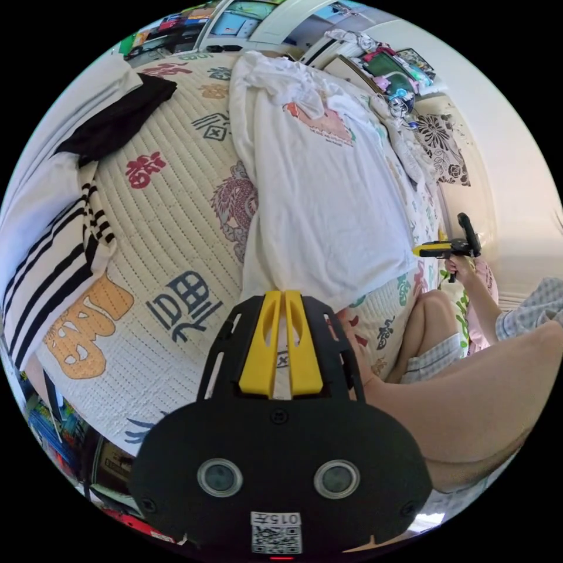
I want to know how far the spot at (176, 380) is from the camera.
176 mm
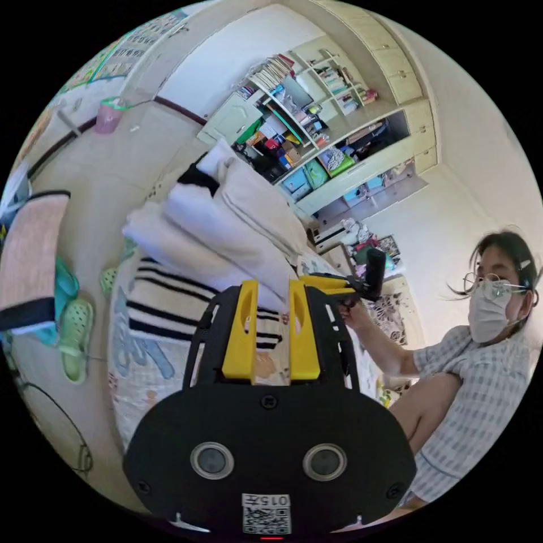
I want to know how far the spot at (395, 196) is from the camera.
2234 mm
